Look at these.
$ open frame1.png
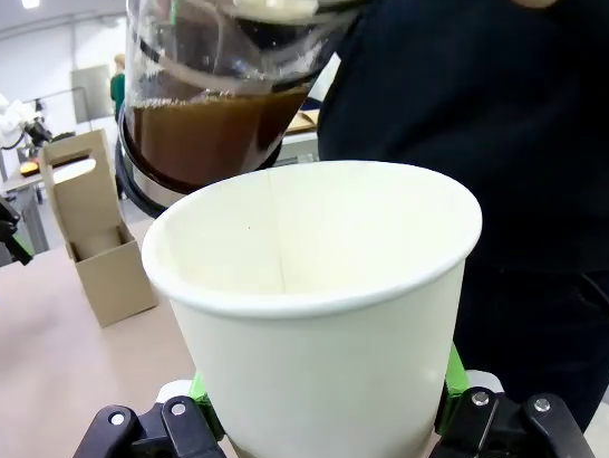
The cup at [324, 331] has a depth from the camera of 0.07 m.
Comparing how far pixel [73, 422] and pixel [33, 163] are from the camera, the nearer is pixel [73, 422].
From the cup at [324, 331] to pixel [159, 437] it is 0.06 m.
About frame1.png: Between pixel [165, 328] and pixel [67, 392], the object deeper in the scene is pixel [165, 328].
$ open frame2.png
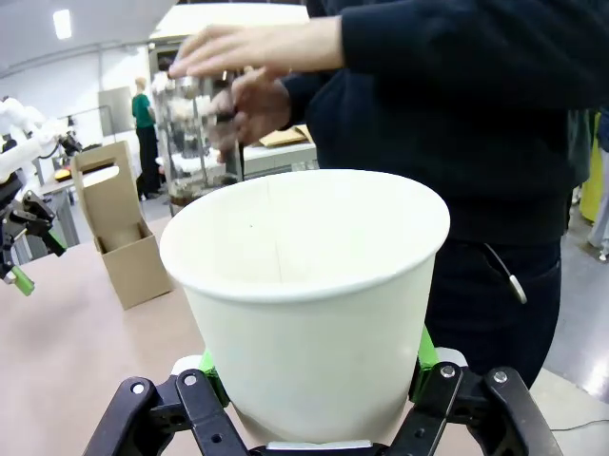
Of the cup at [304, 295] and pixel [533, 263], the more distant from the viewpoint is pixel [533, 263].
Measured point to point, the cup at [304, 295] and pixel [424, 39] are 0.23 m apart.
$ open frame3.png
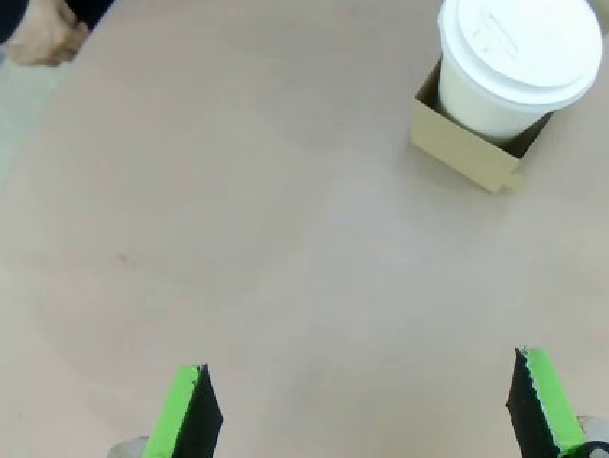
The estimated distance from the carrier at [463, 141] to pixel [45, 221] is 0.38 m.
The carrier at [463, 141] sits 0.34 m from the camera.
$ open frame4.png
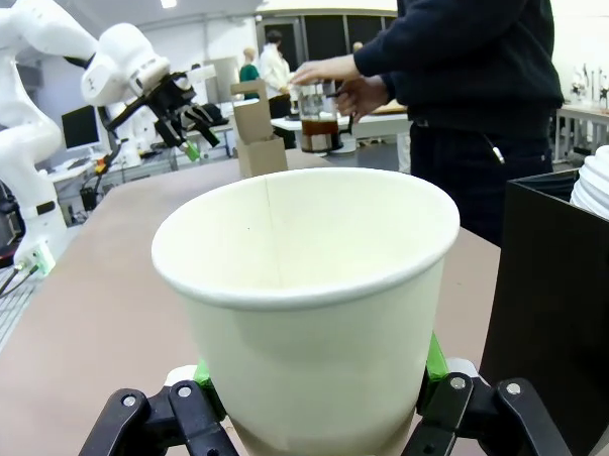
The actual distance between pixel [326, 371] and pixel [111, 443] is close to 0.06 m.
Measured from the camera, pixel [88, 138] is 2.79 m away.
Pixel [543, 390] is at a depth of 0.17 m.
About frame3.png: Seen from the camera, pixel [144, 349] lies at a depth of 0.43 m.
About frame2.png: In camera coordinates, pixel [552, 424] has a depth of 0.92 m.
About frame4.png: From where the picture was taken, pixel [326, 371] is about 0.08 m away.
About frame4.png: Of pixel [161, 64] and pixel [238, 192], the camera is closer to pixel [238, 192].
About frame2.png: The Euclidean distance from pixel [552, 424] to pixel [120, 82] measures 6.87 m.
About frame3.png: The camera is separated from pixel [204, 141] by 0.45 m.
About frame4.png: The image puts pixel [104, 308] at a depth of 0.38 m.
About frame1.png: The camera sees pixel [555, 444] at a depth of 0.07 m.
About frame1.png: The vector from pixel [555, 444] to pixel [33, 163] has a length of 2.21 m.
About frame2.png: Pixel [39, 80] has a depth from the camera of 4.19 m.
